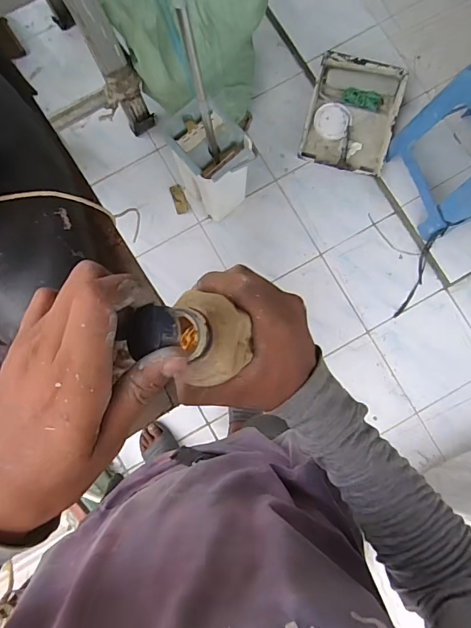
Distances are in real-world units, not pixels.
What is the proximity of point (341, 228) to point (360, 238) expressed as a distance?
2.89 inches

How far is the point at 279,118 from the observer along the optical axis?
1.456 m

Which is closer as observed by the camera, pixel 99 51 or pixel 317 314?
pixel 99 51

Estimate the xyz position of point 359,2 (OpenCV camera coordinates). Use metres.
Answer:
(0.433, -1.086, 1.443)

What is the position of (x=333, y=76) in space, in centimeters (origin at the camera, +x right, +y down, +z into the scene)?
(33.1, -79.8, 139.4)

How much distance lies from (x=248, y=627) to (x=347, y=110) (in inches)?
58.85

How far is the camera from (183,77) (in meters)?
1.139

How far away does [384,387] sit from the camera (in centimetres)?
133.8

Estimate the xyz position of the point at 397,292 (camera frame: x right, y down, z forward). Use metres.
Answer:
(0.538, -0.072, 1.375)

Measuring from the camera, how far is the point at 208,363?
247mm

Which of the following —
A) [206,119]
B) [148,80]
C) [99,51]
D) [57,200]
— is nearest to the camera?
[57,200]

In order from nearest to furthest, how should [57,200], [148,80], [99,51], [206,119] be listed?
[57,200]
[206,119]
[99,51]
[148,80]

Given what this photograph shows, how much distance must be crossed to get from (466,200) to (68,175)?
41.86 inches

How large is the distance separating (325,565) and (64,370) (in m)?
0.222

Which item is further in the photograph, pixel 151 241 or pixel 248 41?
pixel 151 241

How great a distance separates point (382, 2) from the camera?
4.718 ft

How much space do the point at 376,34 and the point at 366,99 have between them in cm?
27.2

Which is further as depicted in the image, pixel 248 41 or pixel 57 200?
pixel 248 41

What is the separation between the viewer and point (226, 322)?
25.0 cm

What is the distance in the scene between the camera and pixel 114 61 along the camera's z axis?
1.149 metres

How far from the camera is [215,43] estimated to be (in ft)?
3.746

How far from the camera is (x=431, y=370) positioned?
1.339 meters

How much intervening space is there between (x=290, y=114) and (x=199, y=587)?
1462mm
